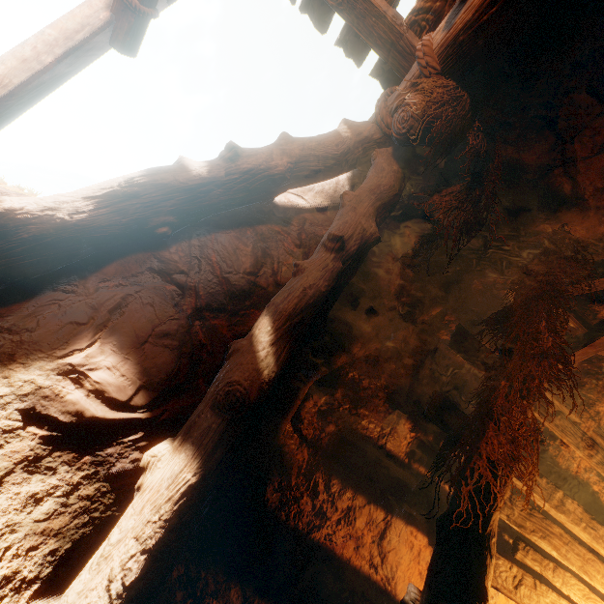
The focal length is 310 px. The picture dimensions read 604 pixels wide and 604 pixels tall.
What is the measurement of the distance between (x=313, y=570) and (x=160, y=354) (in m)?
2.01

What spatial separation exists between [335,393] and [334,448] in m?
0.45

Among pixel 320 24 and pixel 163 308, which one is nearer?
pixel 163 308

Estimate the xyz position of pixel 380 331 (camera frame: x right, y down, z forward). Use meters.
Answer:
(0.74, 0.28, 2.91)

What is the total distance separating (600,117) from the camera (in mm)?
2301

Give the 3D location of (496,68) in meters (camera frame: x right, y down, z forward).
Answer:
(1.51, -1.82, 2.40)

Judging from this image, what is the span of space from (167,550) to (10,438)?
3.14 feet

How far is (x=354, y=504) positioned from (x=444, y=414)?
108 cm

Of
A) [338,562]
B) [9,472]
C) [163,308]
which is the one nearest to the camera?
[9,472]

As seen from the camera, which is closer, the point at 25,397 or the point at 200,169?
the point at 25,397

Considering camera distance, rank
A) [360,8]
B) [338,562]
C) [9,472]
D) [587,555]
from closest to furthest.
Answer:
1. [9,472]
2. [338,562]
3. [360,8]
4. [587,555]

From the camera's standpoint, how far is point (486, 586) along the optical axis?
1.95m

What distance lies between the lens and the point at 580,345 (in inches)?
126

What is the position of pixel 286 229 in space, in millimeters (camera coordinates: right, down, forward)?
(-137, -639, 2732)

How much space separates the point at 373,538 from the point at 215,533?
139 centimetres

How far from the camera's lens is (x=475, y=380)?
3242 mm

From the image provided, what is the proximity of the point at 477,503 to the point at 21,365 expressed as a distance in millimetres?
2881

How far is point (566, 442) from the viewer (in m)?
3.14

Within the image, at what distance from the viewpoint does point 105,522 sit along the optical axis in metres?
1.72

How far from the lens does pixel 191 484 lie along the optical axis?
1.63 meters

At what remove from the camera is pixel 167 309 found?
2.11 metres

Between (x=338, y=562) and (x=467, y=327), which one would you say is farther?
(x=467, y=327)

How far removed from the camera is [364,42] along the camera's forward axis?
2875 mm
